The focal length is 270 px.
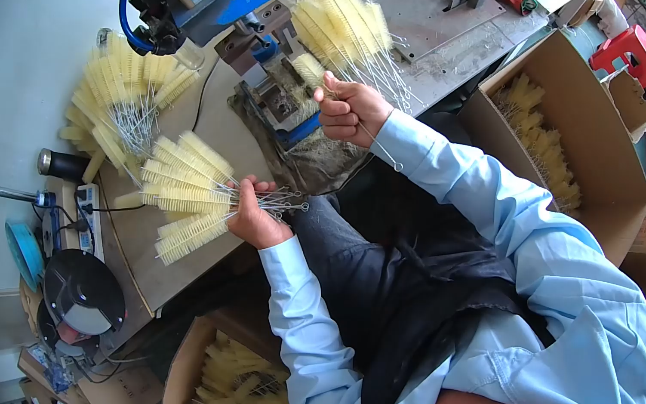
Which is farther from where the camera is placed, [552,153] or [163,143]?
[552,153]

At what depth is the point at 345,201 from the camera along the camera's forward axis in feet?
3.623

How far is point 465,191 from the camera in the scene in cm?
31.6

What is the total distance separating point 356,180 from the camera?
115.0cm

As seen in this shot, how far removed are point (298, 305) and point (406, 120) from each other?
1.015ft

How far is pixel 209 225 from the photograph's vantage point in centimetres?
35.9

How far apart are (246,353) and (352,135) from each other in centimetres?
63.1

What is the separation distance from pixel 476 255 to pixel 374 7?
1.672 feet

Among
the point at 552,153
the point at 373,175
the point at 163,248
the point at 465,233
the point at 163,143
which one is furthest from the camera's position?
the point at 373,175

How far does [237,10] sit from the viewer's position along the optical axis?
183 mm

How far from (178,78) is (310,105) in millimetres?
333

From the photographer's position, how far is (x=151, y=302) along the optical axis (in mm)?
511

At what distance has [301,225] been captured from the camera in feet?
1.633

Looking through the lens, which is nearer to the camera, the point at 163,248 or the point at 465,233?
the point at 163,248

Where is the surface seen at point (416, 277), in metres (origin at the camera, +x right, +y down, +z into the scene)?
(0.166, 0.137, 0.443)

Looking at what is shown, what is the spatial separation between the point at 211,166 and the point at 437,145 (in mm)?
345

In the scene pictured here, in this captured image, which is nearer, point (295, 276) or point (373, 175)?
point (295, 276)

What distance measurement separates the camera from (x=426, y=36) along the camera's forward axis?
0.407m

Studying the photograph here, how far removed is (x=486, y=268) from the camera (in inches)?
16.09

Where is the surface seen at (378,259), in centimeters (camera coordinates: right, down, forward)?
(11.0, 11.6, 51.4)

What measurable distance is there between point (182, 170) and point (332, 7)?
34.8 centimetres

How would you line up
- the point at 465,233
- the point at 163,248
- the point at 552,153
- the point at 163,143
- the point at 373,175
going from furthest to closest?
the point at 373,175 → the point at 552,153 → the point at 465,233 → the point at 163,143 → the point at 163,248

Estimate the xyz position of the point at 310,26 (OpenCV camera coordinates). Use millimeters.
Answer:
(-23, -276, 351)
